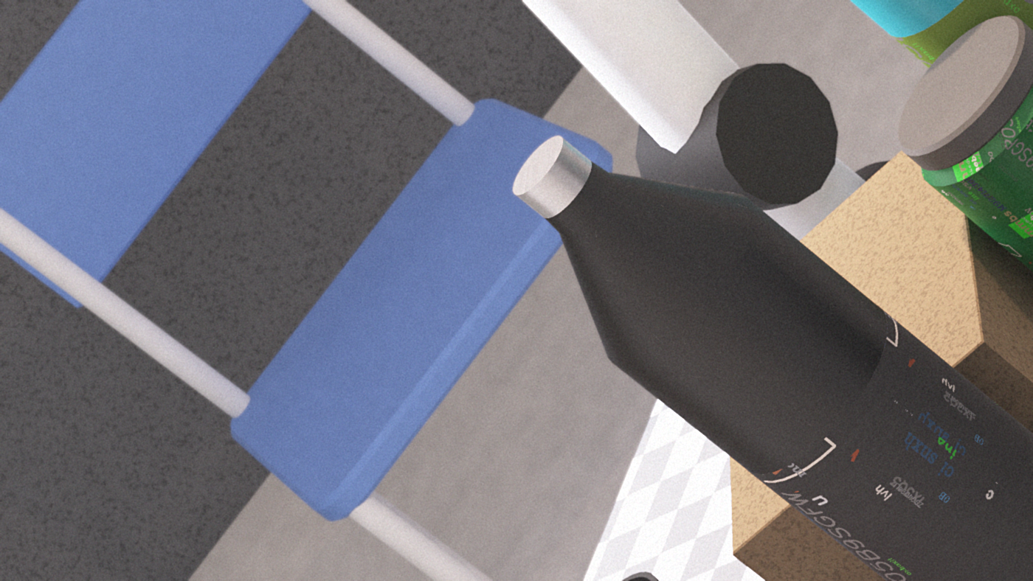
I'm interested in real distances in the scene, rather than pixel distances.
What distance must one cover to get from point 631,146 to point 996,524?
3.372 meters

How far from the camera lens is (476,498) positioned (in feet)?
15.256

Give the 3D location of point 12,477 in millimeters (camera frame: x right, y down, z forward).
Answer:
(-668, 248, 5178)

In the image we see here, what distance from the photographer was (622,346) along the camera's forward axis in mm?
1587

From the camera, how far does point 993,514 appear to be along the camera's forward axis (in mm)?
1618

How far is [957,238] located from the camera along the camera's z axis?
176.8 centimetres

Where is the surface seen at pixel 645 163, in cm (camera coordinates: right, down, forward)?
(6.7, -6.6, 200.9)

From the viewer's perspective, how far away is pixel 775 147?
1963 mm

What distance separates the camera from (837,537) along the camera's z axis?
1.637 metres

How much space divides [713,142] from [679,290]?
0.392m

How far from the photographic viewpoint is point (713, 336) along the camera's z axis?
5.149ft

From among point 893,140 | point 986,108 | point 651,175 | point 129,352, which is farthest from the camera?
point 129,352

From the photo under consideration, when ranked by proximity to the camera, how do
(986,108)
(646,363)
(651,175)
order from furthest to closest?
(651,175) > (986,108) > (646,363)

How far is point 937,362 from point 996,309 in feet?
0.349

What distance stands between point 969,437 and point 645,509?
0.487 m

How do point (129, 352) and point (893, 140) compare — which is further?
point (129, 352)

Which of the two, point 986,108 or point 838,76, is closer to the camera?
point 986,108

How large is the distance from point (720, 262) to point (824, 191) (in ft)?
1.409

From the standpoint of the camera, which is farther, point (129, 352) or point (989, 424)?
point (129, 352)

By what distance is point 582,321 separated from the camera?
4.736m

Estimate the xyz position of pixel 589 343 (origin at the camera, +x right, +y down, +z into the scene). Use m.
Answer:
(0.088, 0.064, 4.673)

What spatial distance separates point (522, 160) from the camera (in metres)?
3.811

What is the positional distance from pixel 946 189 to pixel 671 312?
0.705ft
